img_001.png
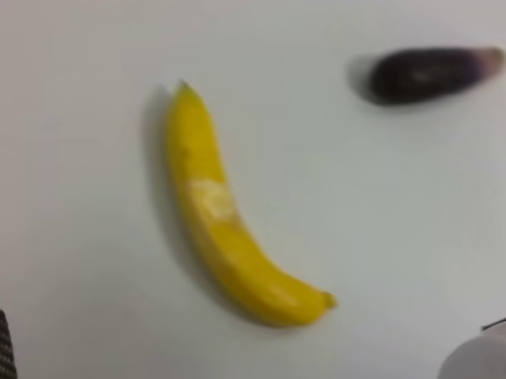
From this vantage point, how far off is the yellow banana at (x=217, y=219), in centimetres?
49.1 centimetres

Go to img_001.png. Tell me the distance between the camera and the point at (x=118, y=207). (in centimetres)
50.2 centimetres

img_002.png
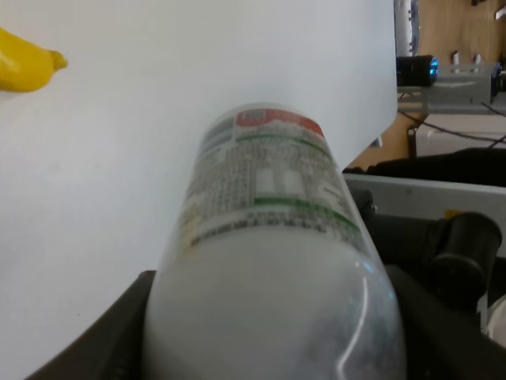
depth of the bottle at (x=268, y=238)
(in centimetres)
8.8 centimetres

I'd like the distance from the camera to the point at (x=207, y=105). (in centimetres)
42.5 centimetres

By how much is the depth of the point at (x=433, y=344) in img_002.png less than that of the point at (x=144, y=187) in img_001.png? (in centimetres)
43.6 centimetres

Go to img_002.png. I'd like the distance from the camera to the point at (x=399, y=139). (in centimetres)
261.6 centimetres

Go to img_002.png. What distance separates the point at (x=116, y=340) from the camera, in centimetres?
7.9 centimetres

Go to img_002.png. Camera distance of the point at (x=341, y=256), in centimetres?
9.1 centimetres

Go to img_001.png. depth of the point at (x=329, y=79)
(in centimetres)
60.6 centimetres

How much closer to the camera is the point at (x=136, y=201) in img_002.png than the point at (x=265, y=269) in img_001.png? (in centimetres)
12.5 centimetres

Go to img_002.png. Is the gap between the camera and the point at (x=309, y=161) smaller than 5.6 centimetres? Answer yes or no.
no

